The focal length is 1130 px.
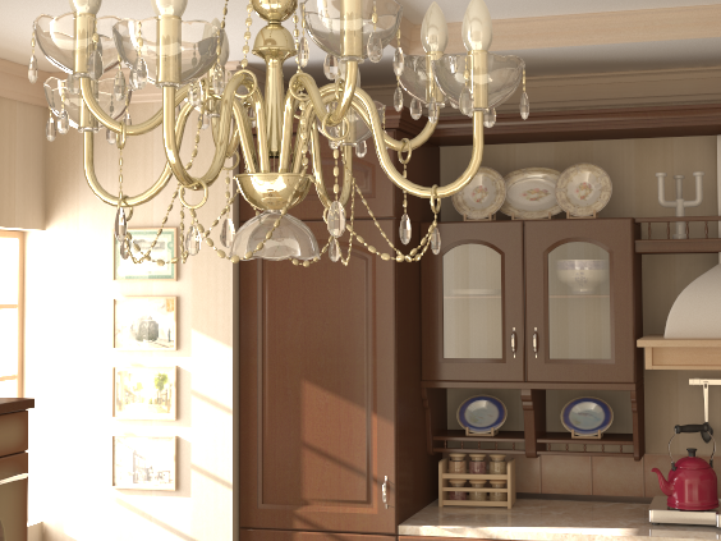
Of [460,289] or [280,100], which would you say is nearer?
[280,100]

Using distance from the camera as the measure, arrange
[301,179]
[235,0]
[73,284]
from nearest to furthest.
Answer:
[301,179] → [235,0] → [73,284]

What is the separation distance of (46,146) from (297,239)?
3.47 metres

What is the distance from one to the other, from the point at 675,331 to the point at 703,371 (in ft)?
1.33

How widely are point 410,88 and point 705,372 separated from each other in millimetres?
3222

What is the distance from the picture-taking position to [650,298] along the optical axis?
14.2ft

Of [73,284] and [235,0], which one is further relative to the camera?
[73,284]

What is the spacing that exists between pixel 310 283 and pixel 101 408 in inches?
37.1

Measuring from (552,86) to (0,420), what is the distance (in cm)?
236

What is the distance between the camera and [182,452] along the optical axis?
4268 millimetres

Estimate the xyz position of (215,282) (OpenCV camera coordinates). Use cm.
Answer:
(-53, 4, 423)

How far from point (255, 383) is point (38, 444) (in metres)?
0.91

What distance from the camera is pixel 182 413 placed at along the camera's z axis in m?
4.27

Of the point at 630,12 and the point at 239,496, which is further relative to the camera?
the point at 239,496

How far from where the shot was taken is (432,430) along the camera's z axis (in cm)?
439

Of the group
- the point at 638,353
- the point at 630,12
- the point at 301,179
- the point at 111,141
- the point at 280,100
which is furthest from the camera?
the point at 638,353

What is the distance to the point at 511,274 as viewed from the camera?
13.8ft

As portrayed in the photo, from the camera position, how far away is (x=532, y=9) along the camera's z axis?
3.75 metres

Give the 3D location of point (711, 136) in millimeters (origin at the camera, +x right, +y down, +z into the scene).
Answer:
(1346, -515, 4239)

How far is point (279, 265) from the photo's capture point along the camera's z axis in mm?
4189

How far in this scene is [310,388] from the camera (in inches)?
163

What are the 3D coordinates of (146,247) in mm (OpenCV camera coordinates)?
(-793, -88, 4325)

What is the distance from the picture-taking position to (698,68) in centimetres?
421
